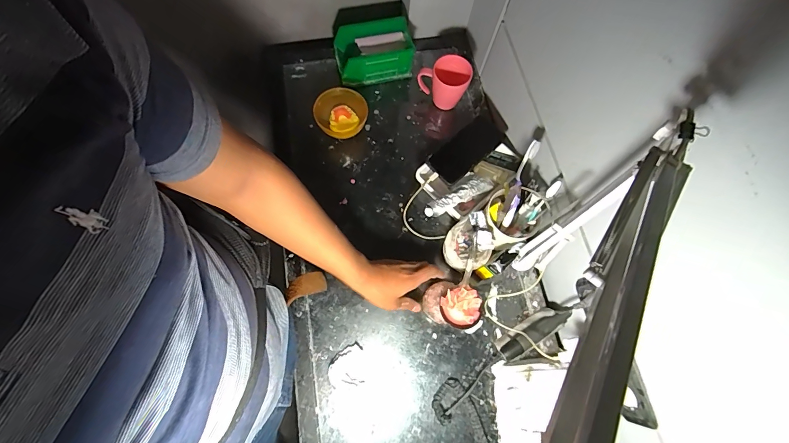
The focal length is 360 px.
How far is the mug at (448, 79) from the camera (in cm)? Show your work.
Opposite edges: (426, 94), (466, 59)
Physical span: about 11.8 cm
Span in pixels = sqrt((466 - 426)^2 + (94 - 59)^2) = 53 px
Distance = focal length * physical span / span in pixels = 360 * 11.8 / 53 = 80.2 cm
